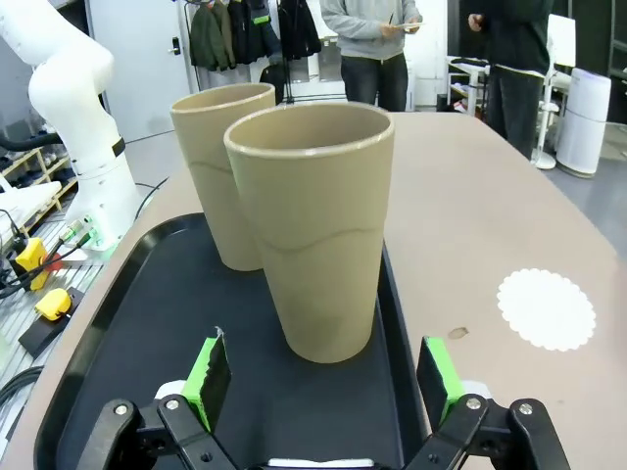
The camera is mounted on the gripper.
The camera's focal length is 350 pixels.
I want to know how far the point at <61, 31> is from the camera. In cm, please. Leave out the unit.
43
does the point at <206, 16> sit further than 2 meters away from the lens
yes
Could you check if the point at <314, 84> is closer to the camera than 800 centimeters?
yes
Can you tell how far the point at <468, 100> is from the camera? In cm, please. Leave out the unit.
245
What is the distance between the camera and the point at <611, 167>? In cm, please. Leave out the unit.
243
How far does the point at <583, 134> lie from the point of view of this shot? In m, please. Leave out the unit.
2.14
